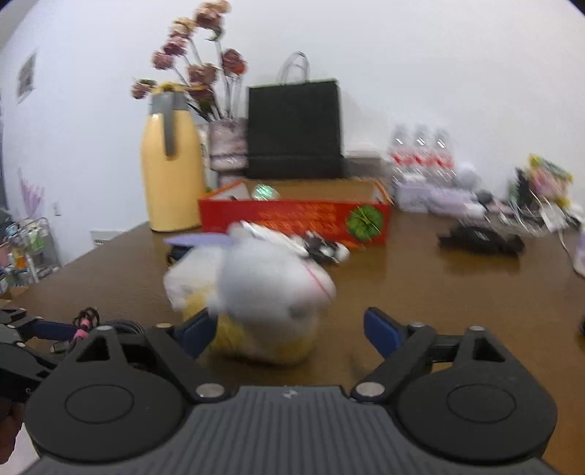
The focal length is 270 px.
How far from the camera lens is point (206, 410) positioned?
0.157ft

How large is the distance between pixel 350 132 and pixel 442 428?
2.525 feet

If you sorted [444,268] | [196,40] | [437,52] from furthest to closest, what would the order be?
1. [196,40]
2. [437,52]
3. [444,268]

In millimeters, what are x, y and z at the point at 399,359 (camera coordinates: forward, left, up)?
(70, -31, -33)

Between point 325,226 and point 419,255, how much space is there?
0.499ft

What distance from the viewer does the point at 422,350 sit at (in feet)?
0.240

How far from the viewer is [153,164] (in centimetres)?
47.1

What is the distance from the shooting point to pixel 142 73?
77.4cm

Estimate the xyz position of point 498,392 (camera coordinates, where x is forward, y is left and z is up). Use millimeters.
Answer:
(44, -49, -35)

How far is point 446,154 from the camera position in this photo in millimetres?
630

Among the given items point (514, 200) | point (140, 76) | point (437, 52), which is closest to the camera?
point (437, 52)

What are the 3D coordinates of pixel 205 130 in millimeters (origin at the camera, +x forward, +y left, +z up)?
(688, 243, 318)

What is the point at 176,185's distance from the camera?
0.494 meters

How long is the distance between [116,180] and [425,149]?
1160mm

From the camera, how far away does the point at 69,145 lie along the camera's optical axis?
3.220 feet

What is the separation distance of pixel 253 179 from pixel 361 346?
1.719ft

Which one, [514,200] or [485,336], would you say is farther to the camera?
[514,200]

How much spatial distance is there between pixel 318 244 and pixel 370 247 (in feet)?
0.286

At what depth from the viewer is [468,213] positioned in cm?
55.5

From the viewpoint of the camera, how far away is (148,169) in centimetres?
47.8

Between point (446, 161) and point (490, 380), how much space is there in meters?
0.733

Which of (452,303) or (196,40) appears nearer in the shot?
(452,303)
